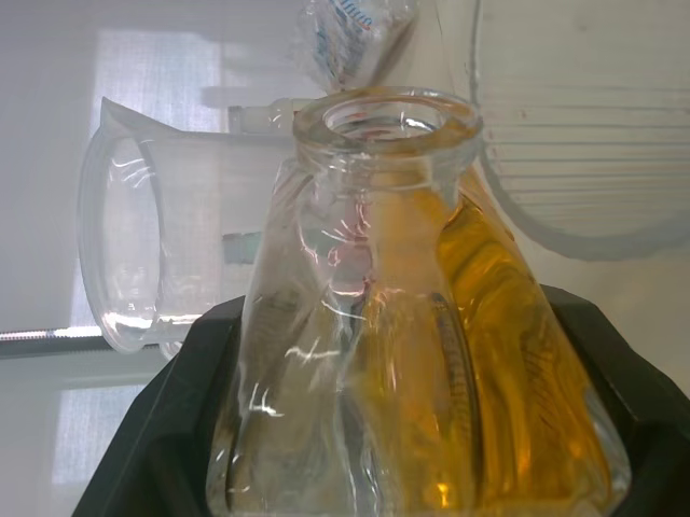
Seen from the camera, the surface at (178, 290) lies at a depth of 30 cm.
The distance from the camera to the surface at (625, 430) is 6 cm.
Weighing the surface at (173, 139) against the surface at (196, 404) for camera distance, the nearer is the surface at (196, 404).
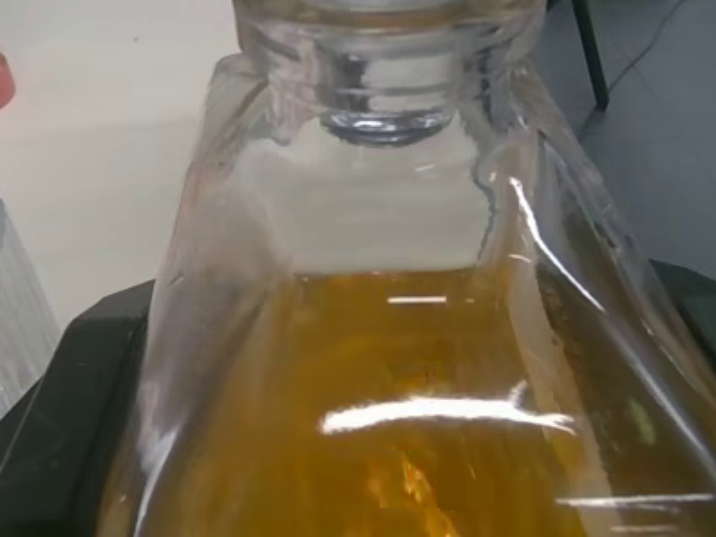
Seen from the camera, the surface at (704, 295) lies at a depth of 7 cm.
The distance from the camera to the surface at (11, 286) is 12 cm.
